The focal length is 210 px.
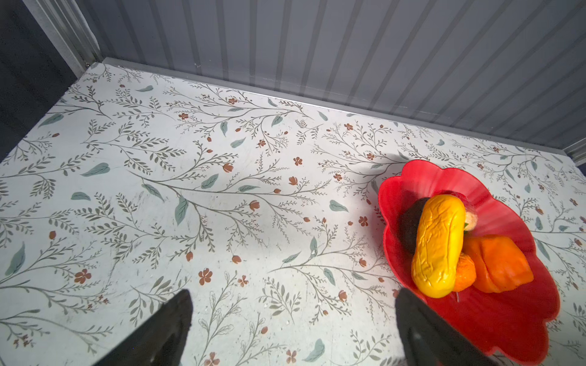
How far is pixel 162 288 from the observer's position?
0.23m

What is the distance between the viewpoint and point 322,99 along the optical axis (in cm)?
48.5

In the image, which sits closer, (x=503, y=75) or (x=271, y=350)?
(x=271, y=350)

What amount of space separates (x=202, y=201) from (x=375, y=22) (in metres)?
0.40

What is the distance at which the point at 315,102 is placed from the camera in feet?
1.49

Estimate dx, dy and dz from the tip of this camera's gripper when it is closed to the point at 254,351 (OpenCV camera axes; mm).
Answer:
(-42, 120, 128)

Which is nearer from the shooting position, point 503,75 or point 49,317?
point 49,317

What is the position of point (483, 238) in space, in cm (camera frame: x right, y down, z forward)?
(26.1, 7.1, 28.2)

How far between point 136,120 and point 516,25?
65.3 cm

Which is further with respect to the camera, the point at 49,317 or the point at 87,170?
the point at 87,170

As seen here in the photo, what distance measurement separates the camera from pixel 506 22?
13.61 inches

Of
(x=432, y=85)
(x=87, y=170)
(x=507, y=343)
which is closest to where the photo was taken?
(x=507, y=343)

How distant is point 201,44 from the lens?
39.8cm

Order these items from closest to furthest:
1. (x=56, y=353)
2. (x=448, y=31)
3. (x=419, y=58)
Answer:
1. (x=56, y=353)
2. (x=448, y=31)
3. (x=419, y=58)

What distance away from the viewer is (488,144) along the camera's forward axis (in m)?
0.49

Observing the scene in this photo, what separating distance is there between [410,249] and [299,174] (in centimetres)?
19.5

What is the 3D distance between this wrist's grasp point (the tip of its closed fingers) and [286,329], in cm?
17.9

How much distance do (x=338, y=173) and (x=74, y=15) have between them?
530mm

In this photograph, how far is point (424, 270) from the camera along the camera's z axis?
0.25m

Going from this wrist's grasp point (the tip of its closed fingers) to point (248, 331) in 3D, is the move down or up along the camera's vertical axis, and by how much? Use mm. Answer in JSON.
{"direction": "down", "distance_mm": 105}

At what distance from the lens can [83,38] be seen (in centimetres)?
38.3

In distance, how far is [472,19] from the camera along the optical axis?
34.5cm

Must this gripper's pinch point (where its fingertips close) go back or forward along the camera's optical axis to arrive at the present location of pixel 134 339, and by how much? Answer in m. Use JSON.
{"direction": "back", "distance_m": 0.028}

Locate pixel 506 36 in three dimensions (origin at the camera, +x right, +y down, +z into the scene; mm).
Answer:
(375, -241, 362)

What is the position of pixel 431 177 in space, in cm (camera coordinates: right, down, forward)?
(23.4, -0.7, 34.8)

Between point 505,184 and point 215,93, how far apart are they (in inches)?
24.42

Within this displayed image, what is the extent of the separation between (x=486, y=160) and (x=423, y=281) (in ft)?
1.24
